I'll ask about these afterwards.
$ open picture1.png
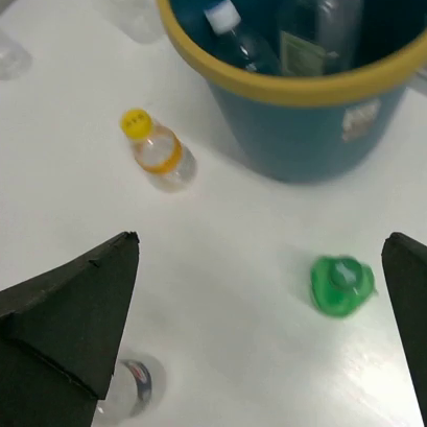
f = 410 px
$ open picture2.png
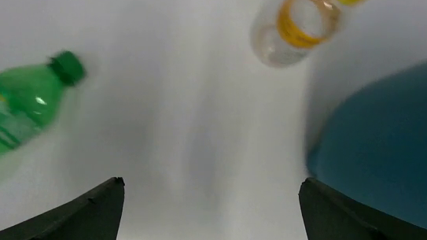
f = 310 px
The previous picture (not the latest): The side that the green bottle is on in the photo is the right.
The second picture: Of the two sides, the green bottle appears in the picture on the left.
